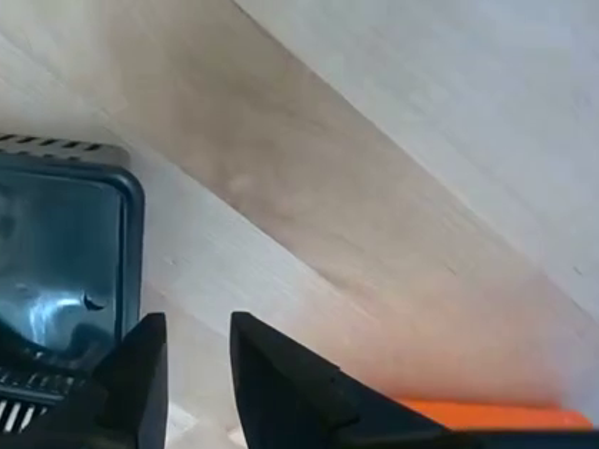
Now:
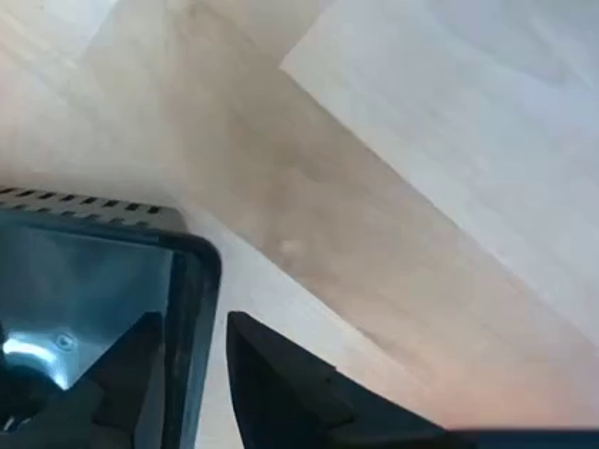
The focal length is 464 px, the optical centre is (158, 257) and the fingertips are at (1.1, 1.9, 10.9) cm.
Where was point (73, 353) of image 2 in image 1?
[31, 300]
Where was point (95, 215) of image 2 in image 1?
[27, 151]
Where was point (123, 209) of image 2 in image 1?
[61, 146]
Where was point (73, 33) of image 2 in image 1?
out of view
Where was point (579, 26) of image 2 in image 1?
out of view
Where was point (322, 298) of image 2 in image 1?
[275, 236]
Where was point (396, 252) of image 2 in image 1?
[348, 187]
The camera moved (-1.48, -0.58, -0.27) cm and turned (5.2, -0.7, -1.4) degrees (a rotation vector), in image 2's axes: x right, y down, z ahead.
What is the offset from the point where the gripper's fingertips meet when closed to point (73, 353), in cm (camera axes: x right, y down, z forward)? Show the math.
Same point in image 1: (31, 300)
Lens distortion: small
Corrected for the turn = (31, 300) rotated by (-5.2, 0.7, 1.4) degrees = (34, 340)
Parallax in x = 34 - 73 = -39 px
Pixels from centre = 34 - 158 = -124 px
Depth = (focal length * move right - pixels from centre * move ahead) / parallax = (464 * (-1.48) - (-124) * (-0.27)) / (-39) = (-686.72 - 33.48) / (-39) = -720.2 / (-39) = 18.5 cm
Right of the camera = (x - centre x) * depth / focal length = (73 - 158) * 18.5 / 464 = -3.4 cm
Down from the camera = (y - centre y) * depth / focal length = (353 - 257) * 18.5 / 464 = 3.8 cm
Offset = (right, down, depth) - fingertips = (-3.4, 3.8, 18.5) - (1.1, 1.9, 10.9) = (-4.5, 1.9, 7.6) cm
Between the fingers? no
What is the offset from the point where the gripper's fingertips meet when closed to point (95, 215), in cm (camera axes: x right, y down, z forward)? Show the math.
Same point in image 1: (27, 151)
Lens distortion: small
Corrected for the turn = (27, 151) rotated by (-5.2, 0.7, 1.4) degrees = (37, 192)
Parallax in x = 37 - 95 = -58 px
Pixels from centre = 37 - 158 = -121 px
Depth = (focal length * move right - pixels from centre * move ahead) / parallax = (464 * (-1.48) - (-121) * (-0.27)) / (-58) = (-686.72 - 32.67) / (-58) = -719.39 / (-58) = 12.4 cm
Right of the camera = (x - centre x) * depth / focal length = (95 - 158) * 12.4 / 464 = -1.7 cm
Down from the camera = (y - centre y) * depth / focal length = (215 - 257) * 12.4 / 464 = -1.1 cm
Offset = (right, down, depth) - fingertips = (-1.7, -1.1, 12.4) - (1.1, 1.9, 10.9) = (-2.8, -3.0, 1.5) cm
Between the fingers? no
